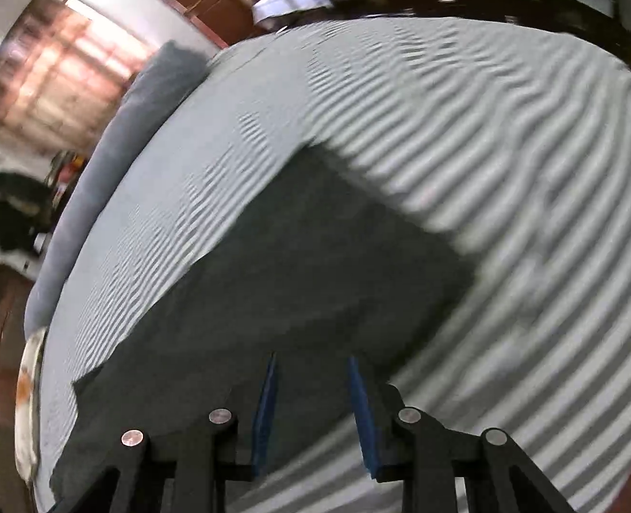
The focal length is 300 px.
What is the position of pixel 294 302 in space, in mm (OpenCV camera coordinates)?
(-11, 25, 159)

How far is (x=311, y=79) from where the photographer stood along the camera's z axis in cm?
29.1

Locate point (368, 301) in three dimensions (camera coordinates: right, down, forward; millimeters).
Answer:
(25, 21, 135)

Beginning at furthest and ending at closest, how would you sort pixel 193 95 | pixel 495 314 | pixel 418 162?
pixel 193 95, pixel 418 162, pixel 495 314

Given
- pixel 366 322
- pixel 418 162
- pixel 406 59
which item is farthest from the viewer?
pixel 406 59

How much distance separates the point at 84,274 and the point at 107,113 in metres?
2.892

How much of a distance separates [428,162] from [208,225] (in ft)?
0.645

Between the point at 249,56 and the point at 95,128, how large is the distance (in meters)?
3.026

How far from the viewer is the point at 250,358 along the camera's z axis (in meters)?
0.158

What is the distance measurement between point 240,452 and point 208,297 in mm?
159

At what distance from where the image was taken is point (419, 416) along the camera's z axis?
70 millimetres

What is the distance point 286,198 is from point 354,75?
5.98 inches

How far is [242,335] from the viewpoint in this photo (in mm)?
169

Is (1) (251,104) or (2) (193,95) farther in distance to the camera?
(2) (193,95)

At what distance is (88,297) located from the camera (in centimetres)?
47.2

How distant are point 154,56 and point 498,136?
102.7 cm

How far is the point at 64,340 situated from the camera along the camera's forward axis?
0.537 meters

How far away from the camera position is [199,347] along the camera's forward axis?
18.7cm

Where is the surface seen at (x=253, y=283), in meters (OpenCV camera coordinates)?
(-0.040, 0.017, 0.185)

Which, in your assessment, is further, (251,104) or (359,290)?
(251,104)

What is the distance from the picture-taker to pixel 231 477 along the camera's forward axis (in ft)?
0.185

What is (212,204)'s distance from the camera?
0.903ft

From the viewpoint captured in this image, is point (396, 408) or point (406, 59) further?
point (406, 59)
